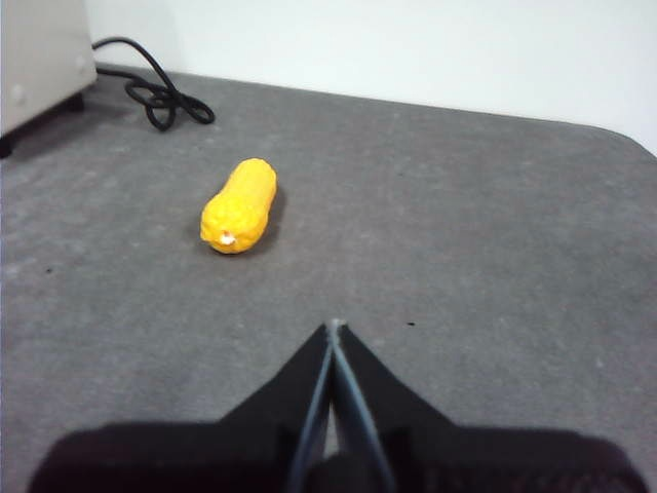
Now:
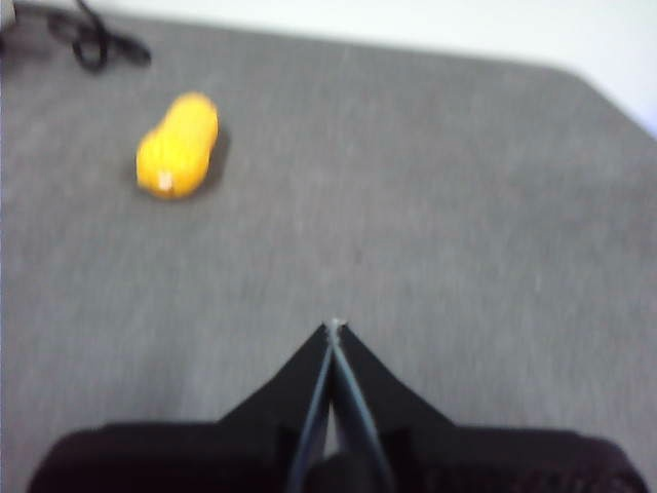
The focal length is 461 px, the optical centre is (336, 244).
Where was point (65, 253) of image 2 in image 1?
[131, 304]
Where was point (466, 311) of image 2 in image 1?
[522, 384]
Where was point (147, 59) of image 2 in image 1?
[210, 117]
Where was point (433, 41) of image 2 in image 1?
[481, 103]
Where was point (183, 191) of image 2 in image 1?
[242, 248]
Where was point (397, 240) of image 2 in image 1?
[449, 304]
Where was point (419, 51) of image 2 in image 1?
[467, 112]
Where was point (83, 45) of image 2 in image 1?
[155, 104]
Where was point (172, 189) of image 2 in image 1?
[233, 246]
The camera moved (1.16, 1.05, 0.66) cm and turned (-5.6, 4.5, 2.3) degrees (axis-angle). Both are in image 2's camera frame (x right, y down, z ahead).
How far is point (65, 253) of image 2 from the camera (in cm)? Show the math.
Match in image 1: (131, 304)
Lens distortion: small
Without the rotation = (131, 304) rotated by (5.6, -4.5, -2.3) degrees = (90, 269)
Disparity in x = 90 - 65 = 25 px
Pixels from centre = 90 - 336 = -246 px
Depth = (focal length × move right - pixels from centre × move ahead) / disparity = (461 × 1.16 - (-246) × 0.66) / 25 = (534.76 - (-162.36)) / 25 = 697.12 / 25 = 27.9 cm
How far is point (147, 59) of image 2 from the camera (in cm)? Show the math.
Match in image 1: (210, 117)
Lens distortion: small
Without the rotation = (210, 117) rotated by (5.6, -4.5, -2.3) degrees = (159, 69)
Disparity in x = 159 - 147 = 12 px
Pixels from centre = 159 - 336 = -177 px
Depth = (focal length × move right - pixels from centre × move ahead) / disparity = (461 × 1.16 - (-177) × 0.66) / 12 = (534.76 - (-116.82)) / 12 = 651.58 / 12 = 54.3 cm
